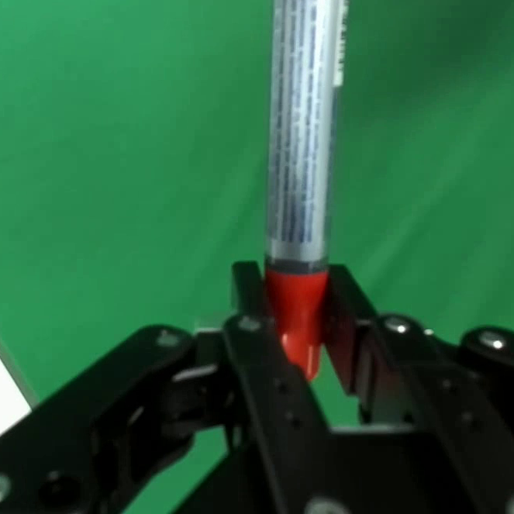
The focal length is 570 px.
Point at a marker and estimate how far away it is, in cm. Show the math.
Location: (300, 149)
Opposite edges: (269, 165), (330, 167)
Size in the image = √((330 - 269)² + (167 - 165)²) = 61 px
Real size ≈ 1.5 cm
Distance = focal length · real size / size in the image = 570 · 1.5 / 61 = 14.0 cm
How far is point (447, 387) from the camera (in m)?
0.098
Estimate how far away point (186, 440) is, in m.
0.123
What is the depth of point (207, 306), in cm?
37.8
